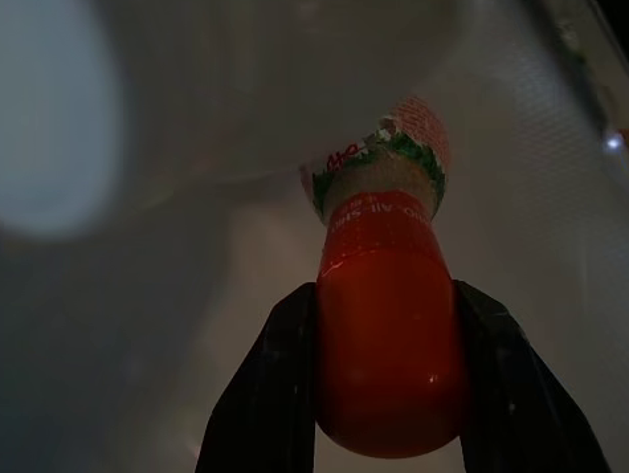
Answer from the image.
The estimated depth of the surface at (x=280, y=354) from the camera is 8.0 centimeters.
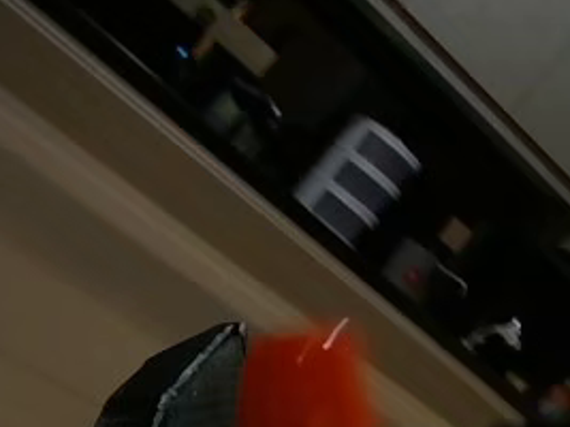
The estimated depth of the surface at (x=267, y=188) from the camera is 29.2 centimeters.
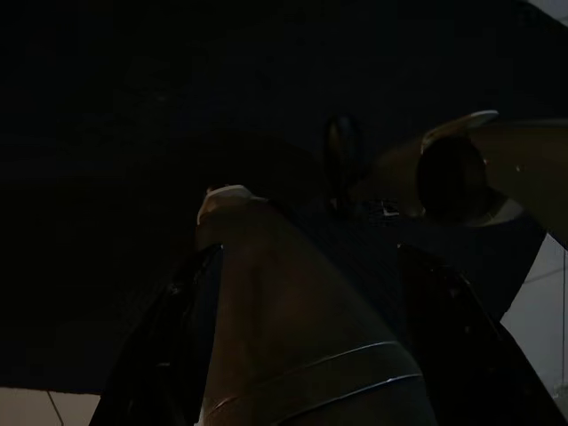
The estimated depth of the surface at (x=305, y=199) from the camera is 59.8 centimeters.
